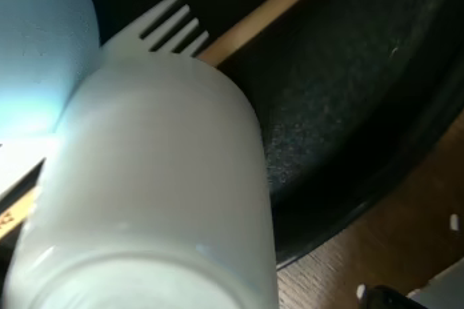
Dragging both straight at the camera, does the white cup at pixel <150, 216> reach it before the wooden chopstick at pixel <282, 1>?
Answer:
yes
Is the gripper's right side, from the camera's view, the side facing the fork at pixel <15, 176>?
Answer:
no
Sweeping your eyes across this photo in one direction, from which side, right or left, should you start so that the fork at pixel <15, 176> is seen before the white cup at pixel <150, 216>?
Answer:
left
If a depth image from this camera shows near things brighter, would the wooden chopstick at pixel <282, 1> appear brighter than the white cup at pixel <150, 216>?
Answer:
no
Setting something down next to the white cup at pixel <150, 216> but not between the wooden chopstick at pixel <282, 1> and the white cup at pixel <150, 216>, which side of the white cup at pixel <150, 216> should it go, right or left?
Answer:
left
